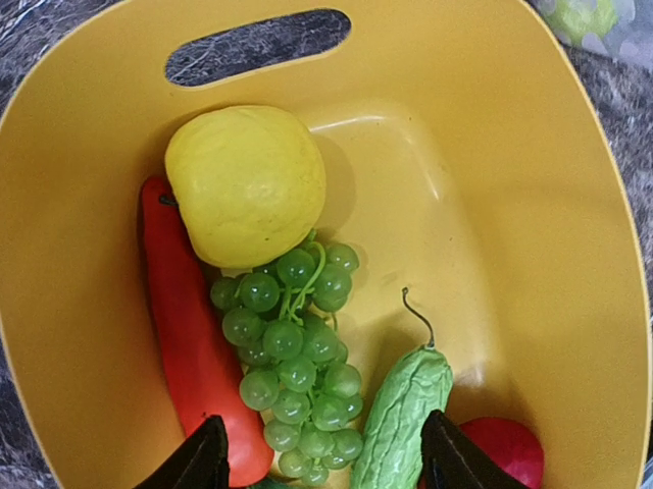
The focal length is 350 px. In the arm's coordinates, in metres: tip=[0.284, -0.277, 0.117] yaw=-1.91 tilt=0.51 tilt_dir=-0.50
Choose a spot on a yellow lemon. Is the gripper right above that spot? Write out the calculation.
Yellow lemon: pixel (243, 163)
Spot straight below the gripper: (313, 374)
Gap right in the image ≈ -0.027 m
Gap up in the image ≈ 0.088 m
Image right, in the arm's axes = (cos(yaw), sin(yaw)) = (cos(-1.91), sin(-1.91)) = (-0.333, -0.943)
Image up, in the arm's axes = (-sin(yaw), cos(yaw)) = (0.943, -0.333)
Move = gap right * image right + gap up * image up = -0.027 * (-0.333, -0.943) + 0.088 * (0.943, -0.333) = (0.092, -0.004) m
New position = tip + move = (0.284, -0.277) + (0.092, -0.004) = (0.376, -0.281) m
Length of the move = sqrt(0.092^2 + (-0.004)^2) = 0.092 m
Lined up (within 0.02 m)? 0.092 >= 0.02, so no
